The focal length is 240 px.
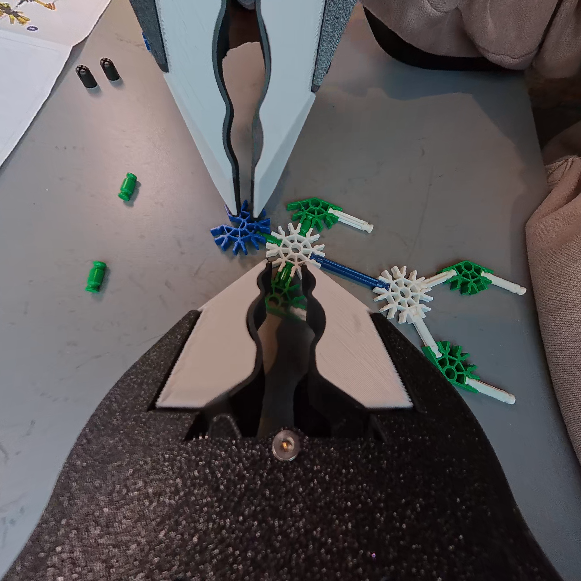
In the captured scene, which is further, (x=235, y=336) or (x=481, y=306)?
(x=481, y=306)

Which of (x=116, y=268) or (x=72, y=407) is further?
(x=116, y=268)

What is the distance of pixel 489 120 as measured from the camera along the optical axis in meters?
0.223

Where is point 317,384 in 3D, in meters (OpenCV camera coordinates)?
(0.008, 0.028, 0.072)

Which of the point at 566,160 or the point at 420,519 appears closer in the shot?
the point at 420,519

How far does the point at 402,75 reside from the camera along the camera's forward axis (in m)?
0.225

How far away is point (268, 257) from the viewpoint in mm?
158

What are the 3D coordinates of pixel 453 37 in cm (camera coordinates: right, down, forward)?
(13.5, -21.0, 20.2)

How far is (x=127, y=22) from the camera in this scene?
0.200 metres

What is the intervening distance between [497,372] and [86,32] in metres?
0.389

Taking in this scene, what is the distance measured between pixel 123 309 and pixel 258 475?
13.0cm

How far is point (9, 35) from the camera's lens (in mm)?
179

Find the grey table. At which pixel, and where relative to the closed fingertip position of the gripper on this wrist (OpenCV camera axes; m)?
(393, 157), offset (0.083, -0.093, 0.044)

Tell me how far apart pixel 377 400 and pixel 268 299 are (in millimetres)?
95

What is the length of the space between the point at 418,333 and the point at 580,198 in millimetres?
148

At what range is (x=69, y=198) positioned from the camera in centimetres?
15.2

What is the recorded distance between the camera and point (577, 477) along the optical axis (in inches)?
5.67

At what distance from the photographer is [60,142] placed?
162 millimetres

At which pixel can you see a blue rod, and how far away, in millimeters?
[345, 273], 158 millimeters
